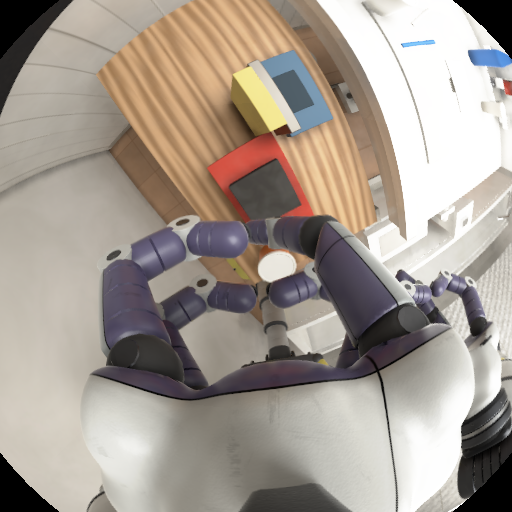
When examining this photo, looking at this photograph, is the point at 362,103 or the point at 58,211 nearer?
the point at 362,103

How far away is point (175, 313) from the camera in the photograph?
0.142 m

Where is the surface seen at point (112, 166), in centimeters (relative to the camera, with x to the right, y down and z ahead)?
(-99.6, -62.1, 99.1)

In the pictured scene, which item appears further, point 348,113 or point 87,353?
point 348,113

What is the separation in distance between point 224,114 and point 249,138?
9.0 cm

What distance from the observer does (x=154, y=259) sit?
0.368ft

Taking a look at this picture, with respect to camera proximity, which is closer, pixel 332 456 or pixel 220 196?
pixel 332 456

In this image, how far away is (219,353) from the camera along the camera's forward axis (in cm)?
122.6

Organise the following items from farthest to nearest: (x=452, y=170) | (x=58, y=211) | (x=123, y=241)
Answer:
(x=123, y=241)
(x=58, y=211)
(x=452, y=170)

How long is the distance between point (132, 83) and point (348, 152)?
2.054 ft

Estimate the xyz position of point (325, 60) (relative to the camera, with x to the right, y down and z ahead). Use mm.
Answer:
(456, -1282, 751)

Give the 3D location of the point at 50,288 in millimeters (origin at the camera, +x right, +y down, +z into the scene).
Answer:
(-770, 122, 427)

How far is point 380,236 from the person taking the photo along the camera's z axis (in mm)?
1048

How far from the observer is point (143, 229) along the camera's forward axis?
1.109 m

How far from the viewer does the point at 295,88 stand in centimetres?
31.4

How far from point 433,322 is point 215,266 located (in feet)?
5.149

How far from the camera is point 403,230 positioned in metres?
0.473

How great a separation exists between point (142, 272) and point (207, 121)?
45.0 centimetres

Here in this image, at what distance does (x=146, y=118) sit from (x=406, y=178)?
68.8 cm

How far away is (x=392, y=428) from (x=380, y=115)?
1.662ft

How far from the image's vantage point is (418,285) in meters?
0.195

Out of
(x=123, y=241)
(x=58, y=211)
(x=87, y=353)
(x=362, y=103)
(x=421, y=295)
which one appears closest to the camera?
(x=421, y=295)

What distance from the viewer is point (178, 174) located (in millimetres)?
462
